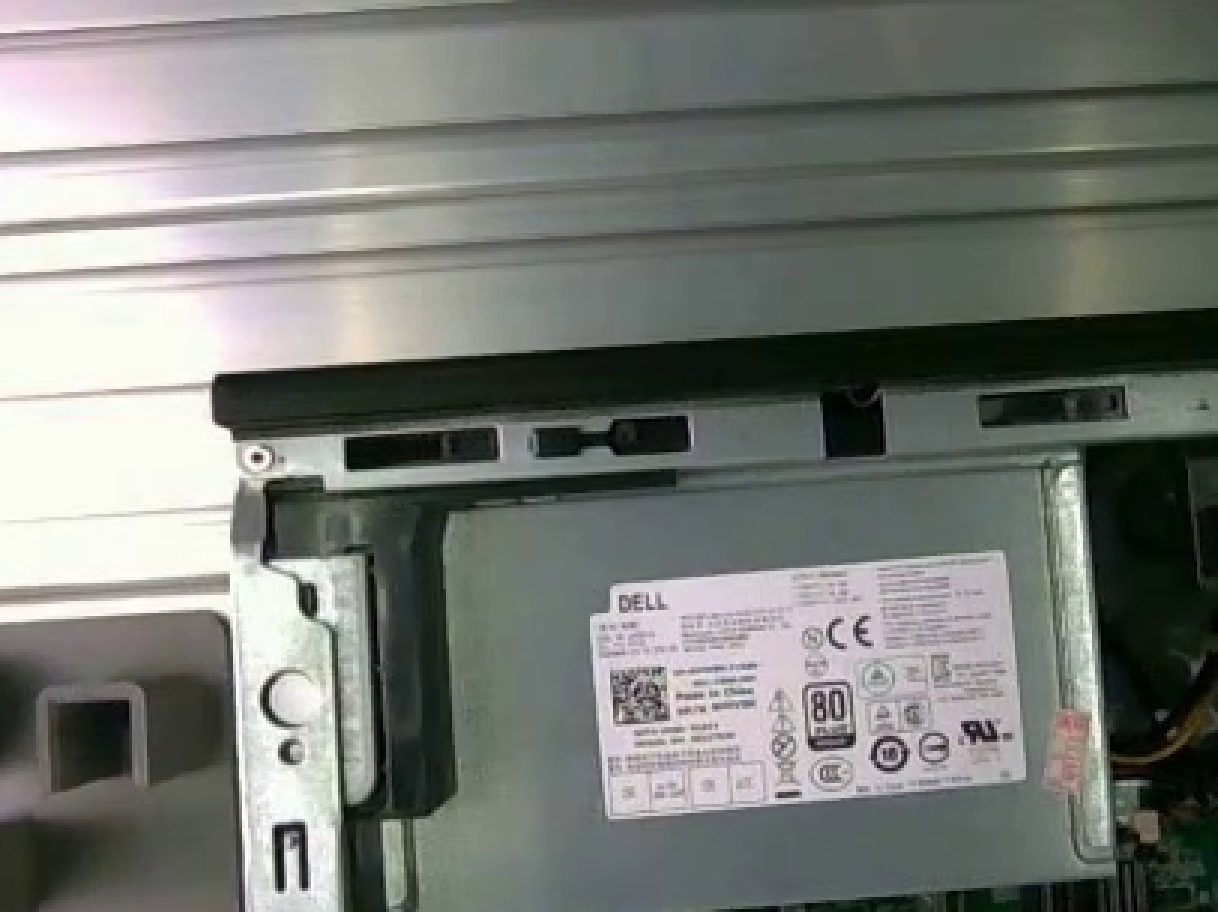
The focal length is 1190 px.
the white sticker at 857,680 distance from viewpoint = 22 cm
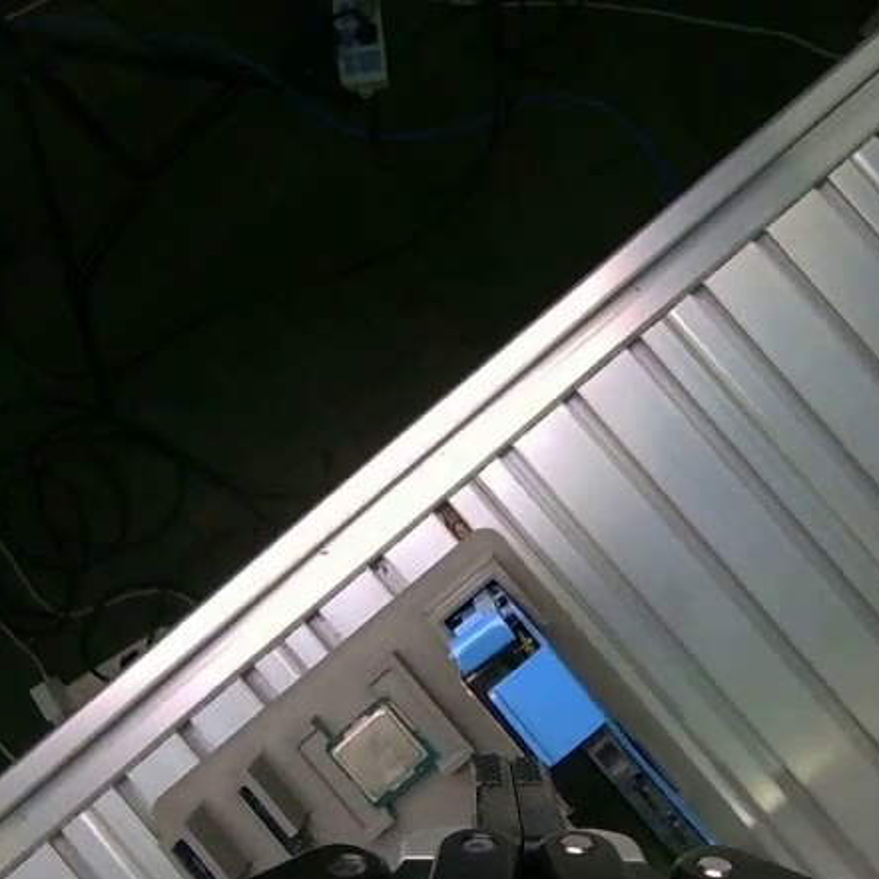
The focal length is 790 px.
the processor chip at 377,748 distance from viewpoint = 35 cm
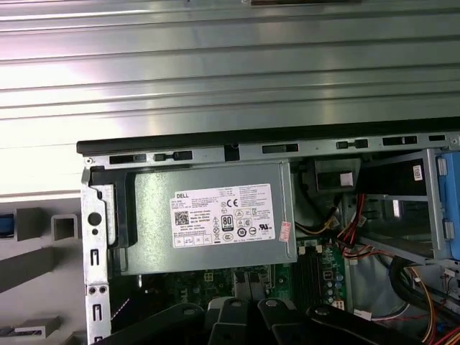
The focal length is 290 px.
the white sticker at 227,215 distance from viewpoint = 22 cm
